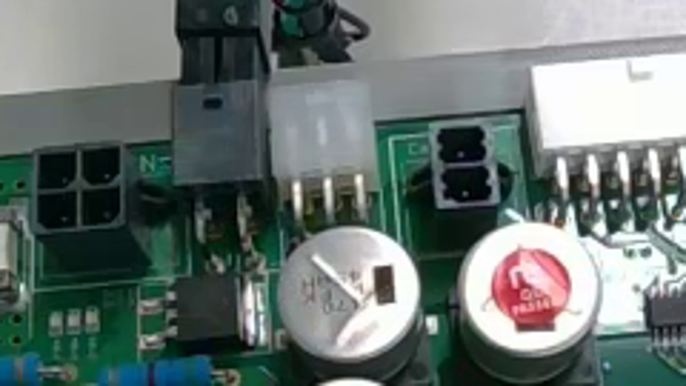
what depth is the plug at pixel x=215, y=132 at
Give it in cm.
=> 14.8 cm
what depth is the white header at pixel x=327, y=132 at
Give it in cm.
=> 15.2 cm
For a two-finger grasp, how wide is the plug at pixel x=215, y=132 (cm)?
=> 1.2 cm
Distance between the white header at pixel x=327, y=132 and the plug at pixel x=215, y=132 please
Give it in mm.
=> 15 mm
